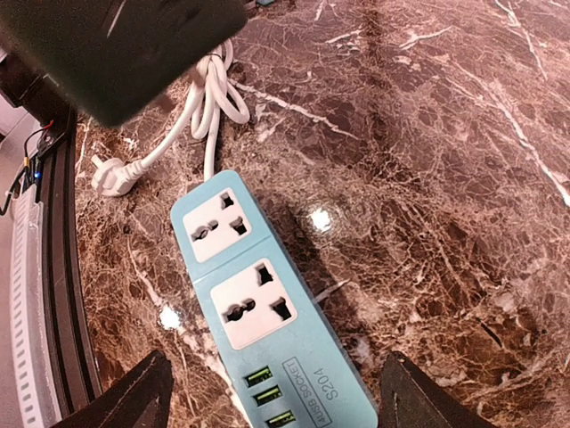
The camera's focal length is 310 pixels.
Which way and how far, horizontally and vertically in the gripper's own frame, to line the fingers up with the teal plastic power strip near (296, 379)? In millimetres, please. The gripper should go 8 millimetres right and 23 millimetres down.
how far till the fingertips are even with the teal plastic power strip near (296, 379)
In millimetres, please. 11 millimetres ahead.
